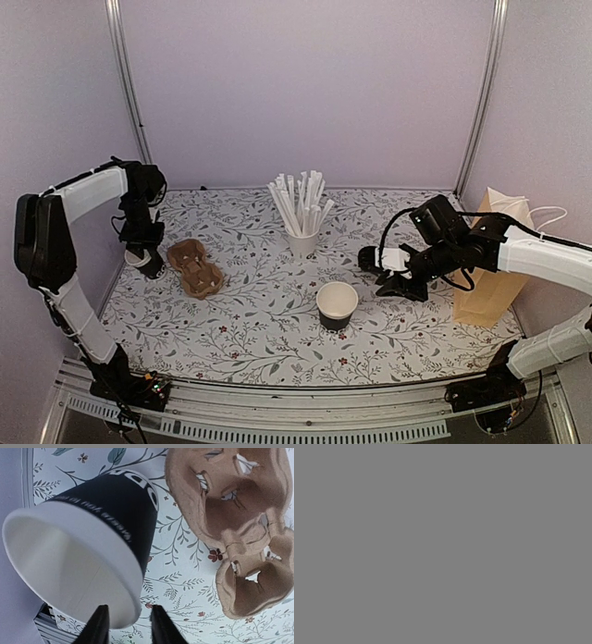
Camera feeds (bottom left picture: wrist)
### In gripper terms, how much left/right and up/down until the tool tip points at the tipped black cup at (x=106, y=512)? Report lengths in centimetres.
left 1.2 centimetres, up 5.5 centimetres

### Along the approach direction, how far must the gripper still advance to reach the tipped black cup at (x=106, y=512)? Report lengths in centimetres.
2.0 centimetres

